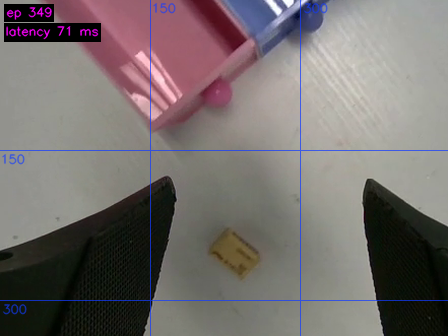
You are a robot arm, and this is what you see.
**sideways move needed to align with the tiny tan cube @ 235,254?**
Left 30 mm.

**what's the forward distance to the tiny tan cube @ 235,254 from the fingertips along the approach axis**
~37 mm.

